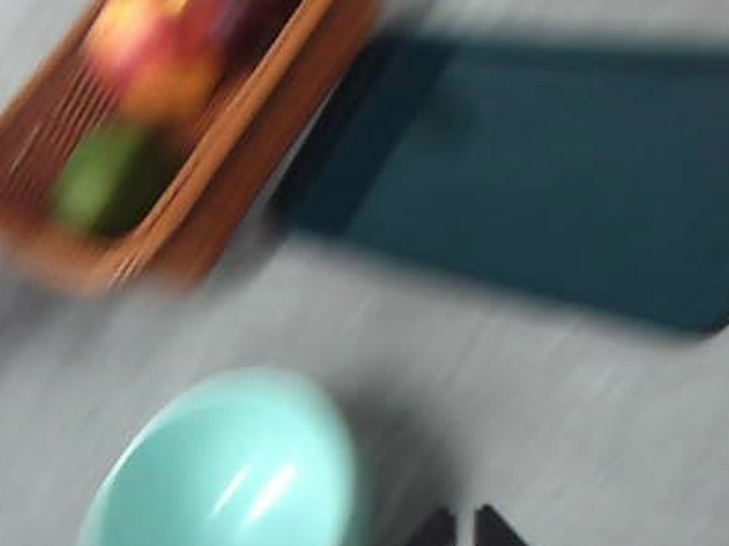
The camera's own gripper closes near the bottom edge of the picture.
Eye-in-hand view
Query: What is the current distance between the fingertips and the teal bowl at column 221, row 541?
Result: 28.7 centimeters
